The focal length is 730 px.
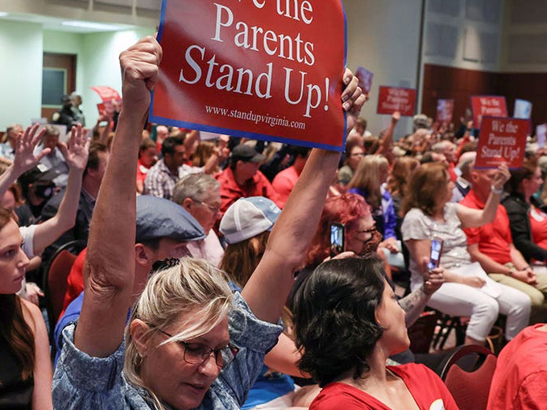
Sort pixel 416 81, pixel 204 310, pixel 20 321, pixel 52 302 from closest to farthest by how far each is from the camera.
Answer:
pixel 204 310 → pixel 20 321 → pixel 52 302 → pixel 416 81

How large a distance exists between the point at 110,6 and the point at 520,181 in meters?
10.3

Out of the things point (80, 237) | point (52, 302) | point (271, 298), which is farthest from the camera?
point (80, 237)

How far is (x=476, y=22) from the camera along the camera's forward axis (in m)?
22.4

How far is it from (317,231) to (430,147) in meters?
7.98

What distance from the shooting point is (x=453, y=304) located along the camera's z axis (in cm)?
495

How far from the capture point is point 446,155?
925 cm

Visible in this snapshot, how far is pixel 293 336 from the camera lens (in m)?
2.74

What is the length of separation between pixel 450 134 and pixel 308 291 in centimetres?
1481

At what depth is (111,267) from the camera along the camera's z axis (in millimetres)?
1281

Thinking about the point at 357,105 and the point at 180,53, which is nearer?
the point at 180,53

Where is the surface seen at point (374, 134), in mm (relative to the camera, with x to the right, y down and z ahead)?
(2435, -1710, 18031)

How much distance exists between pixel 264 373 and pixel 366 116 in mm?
15857

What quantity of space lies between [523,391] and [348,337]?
0.71 m

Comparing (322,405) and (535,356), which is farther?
(535,356)

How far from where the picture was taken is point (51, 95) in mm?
16578

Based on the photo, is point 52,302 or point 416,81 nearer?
point 52,302

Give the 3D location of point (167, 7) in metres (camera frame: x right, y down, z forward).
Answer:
(-0.23, -0.43, 1.57)

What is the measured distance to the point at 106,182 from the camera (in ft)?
4.23

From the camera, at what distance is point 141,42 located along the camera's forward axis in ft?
4.58

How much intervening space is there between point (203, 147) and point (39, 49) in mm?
9064

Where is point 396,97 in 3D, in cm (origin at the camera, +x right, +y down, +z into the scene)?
(204, -180, 1233)

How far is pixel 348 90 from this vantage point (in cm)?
204
